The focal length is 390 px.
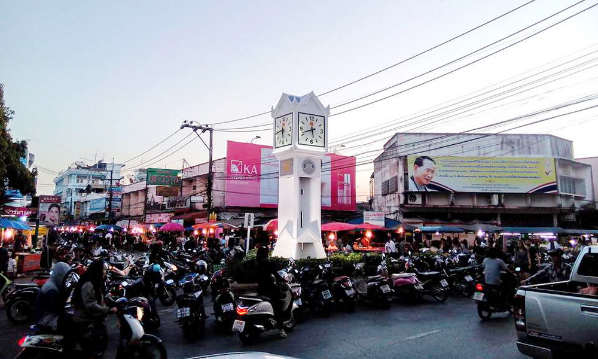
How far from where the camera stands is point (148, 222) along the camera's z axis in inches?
1820

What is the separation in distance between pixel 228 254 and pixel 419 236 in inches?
807

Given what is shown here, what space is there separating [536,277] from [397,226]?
15275 mm

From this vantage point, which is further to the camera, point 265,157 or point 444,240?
point 265,157

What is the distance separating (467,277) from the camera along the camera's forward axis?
1230 cm

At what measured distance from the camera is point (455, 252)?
18.1 metres

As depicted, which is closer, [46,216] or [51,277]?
[51,277]

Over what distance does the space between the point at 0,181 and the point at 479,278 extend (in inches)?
711

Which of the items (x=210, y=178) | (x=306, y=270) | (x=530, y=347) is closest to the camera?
(x=530, y=347)

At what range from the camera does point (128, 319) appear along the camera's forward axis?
5.23 m

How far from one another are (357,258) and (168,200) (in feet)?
106

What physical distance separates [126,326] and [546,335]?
17.4ft

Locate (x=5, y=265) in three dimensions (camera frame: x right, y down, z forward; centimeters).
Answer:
(-984, 289, 1299)

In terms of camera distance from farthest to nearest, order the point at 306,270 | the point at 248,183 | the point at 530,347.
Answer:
the point at 248,183 > the point at 306,270 > the point at 530,347

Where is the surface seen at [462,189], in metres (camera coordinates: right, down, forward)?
(14.86, 0.95, 35.25)

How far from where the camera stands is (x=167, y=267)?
12.0m

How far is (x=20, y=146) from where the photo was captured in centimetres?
1697

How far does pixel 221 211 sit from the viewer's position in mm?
35375

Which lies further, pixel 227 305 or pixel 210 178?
pixel 210 178

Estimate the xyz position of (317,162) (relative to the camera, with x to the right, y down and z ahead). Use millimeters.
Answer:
(728, -658, 14984)

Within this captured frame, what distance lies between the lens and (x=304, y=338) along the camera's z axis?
737 centimetres

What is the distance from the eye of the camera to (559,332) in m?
4.55

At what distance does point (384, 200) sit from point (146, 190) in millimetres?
24992
